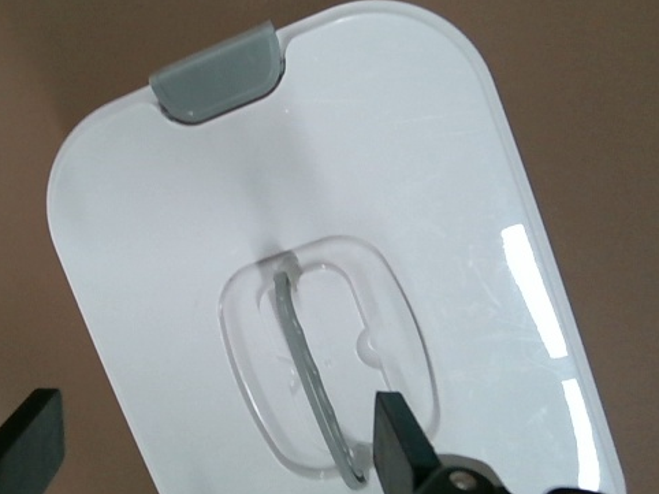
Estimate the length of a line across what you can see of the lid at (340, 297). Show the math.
Real size: about 23.5 cm
Edges: (109, 375), (543, 230)
Size in the image = sqrt((543 - 109)^2 + (375 - 230)^2) = 458 px
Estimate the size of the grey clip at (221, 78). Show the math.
Real size: about 6.2 cm
Edges: (162, 104), (281, 52)
Size in the image = sqrt((281 - 162)^2 + (104 - 52)^2) = 130 px
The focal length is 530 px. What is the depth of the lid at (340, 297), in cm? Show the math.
Depth = focal length * real size / size in the image = 530 * 23.5 / 458 = 27.2 cm
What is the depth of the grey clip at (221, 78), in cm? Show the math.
Depth = focal length * real size / size in the image = 530 * 6.2 / 130 = 25.3 cm
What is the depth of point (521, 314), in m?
0.256
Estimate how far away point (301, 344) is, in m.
0.273
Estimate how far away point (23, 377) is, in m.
0.468
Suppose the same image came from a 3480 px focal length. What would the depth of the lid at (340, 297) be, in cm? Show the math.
Depth = focal length * real size / size in the image = 3480 * 23.5 / 458 = 178.6 cm
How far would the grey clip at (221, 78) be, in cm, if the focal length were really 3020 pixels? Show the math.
Depth = focal length * real size / size in the image = 3020 * 6.2 / 130 = 144.0 cm
